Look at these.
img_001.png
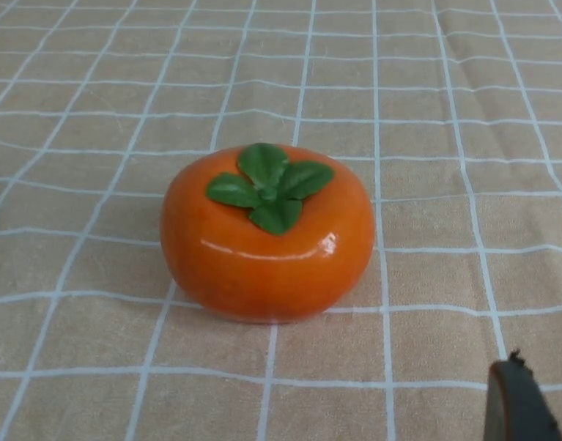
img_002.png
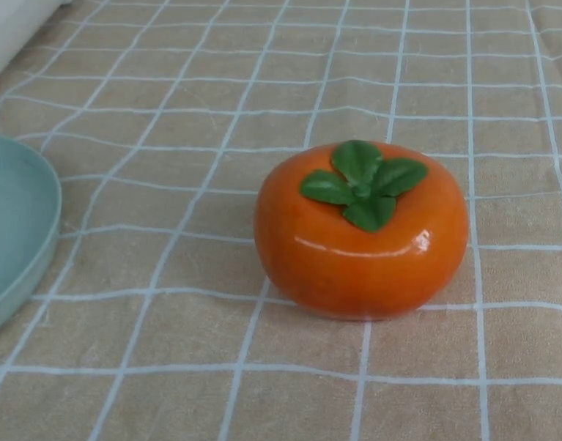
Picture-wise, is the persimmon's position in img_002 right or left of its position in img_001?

Right.

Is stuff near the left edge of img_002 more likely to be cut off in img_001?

Yes.

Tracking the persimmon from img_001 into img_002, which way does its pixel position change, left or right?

Right.

